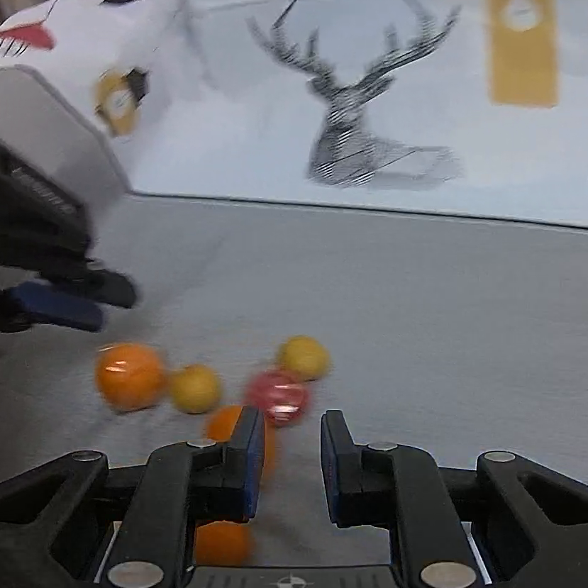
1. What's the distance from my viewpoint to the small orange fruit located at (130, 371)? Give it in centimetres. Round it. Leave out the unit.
28
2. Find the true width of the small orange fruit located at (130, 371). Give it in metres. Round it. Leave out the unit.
0.04
